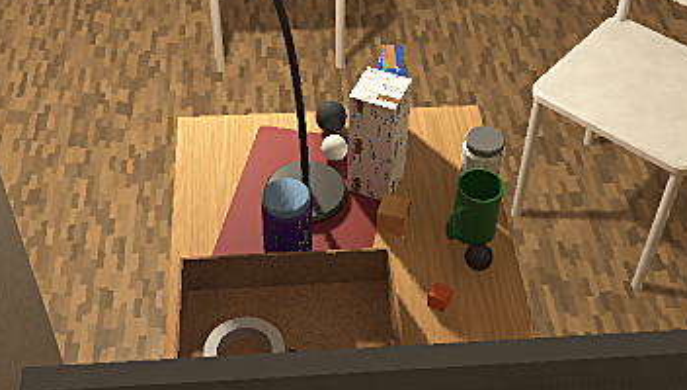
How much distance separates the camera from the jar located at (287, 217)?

I'd estimate 1.40 meters.

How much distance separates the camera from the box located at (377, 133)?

I'd estimate 1.50 meters.

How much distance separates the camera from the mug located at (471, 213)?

I'd estimate 1.49 meters.

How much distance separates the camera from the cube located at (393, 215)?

I'd estimate 1.53 meters.

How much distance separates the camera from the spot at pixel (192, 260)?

I'd estimate 1.42 meters.

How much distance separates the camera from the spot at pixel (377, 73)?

I'd estimate 1.51 meters.

